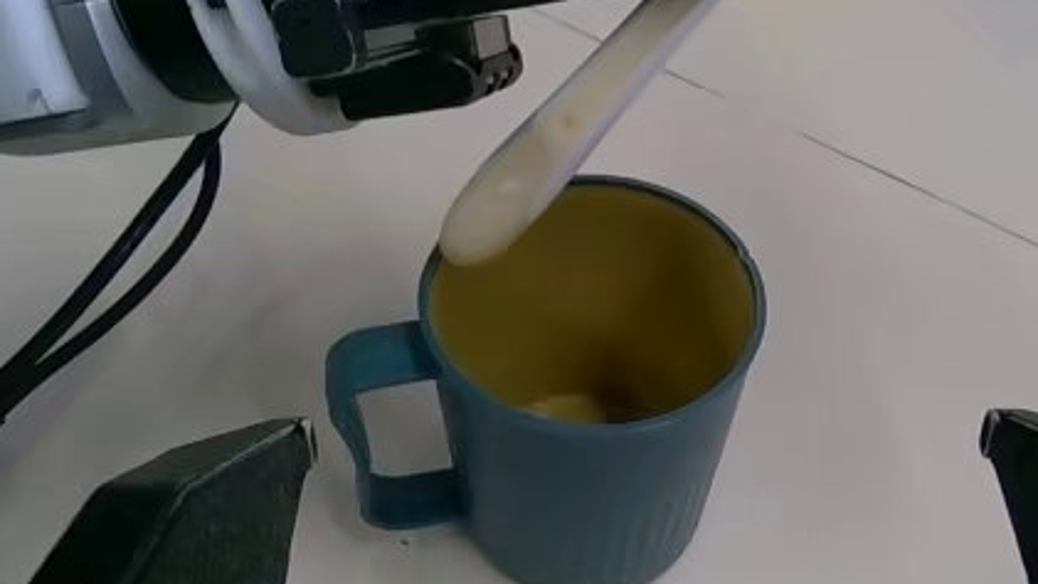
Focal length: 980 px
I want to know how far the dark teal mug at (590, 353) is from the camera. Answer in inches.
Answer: 10.9 inches.
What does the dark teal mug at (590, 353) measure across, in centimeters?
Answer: 7.7 centimeters.
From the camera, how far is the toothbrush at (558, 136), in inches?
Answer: 7.3 inches.
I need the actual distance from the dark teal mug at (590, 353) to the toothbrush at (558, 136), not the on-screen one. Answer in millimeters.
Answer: 101 millimeters.
